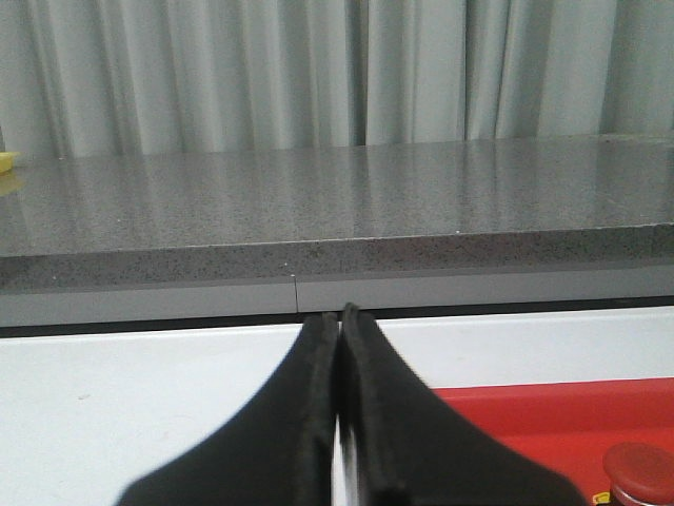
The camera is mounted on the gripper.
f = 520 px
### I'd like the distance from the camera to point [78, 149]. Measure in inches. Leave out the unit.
43.8

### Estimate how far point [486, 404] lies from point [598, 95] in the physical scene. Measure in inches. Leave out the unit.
37.6

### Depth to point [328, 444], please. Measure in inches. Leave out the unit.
3.1

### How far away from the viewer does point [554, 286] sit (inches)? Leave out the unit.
22.2

